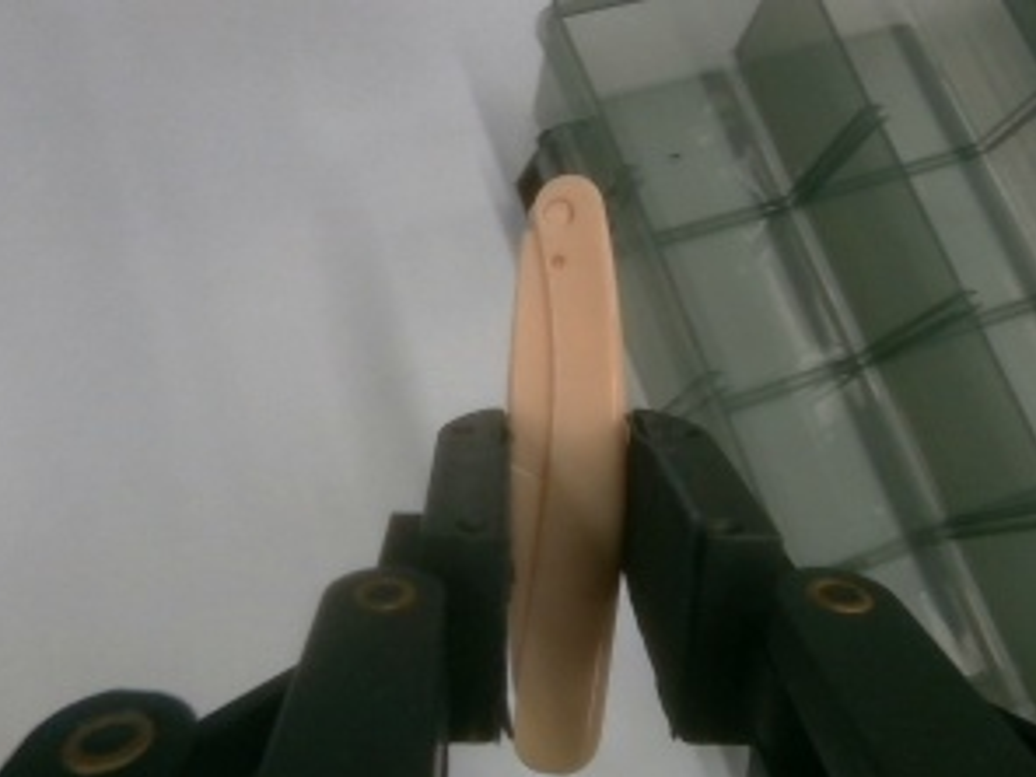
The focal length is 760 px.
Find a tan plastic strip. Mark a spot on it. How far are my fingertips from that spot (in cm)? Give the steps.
Where the fingertips would meet: pixel (555, 464), depth: about 11.2 cm
Tan plastic strip: pixel (565, 386), depth: about 8.6 cm
Ahead = object depth - fingertip depth = 8.6 - 11.2 = -2.6 cm
Right of the fingertips: about -0.1 cm
Down from the fingertips: about -1.0 cm
Distance = sqrt(ahead^2 + right^2 + down^2) = sqrt((-2.6)^2 + (-0.1)^2 + (-1.0)^2) = 2.8 cm
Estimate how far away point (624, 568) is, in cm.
9.0
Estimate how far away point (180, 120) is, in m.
0.201
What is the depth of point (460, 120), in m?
0.208
